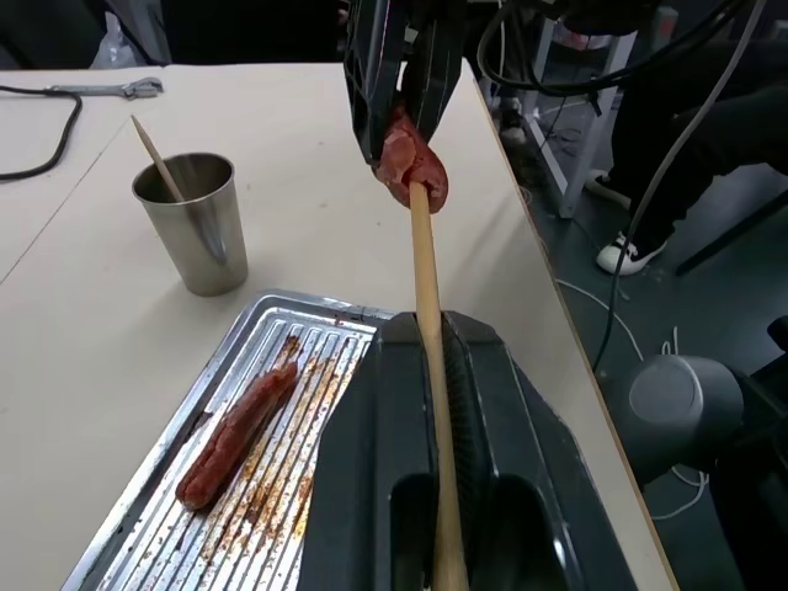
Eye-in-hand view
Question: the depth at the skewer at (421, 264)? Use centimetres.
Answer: Maybe 10.8 centimetres.

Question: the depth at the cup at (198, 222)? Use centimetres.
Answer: Maybe 30.7 centimetres.

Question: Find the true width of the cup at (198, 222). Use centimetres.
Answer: Probably around 5.4 centimetres.

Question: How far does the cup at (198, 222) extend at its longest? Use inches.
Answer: 3.9 inches.

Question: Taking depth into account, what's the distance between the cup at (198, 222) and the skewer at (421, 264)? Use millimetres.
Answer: That's roughly 239 millimetres.

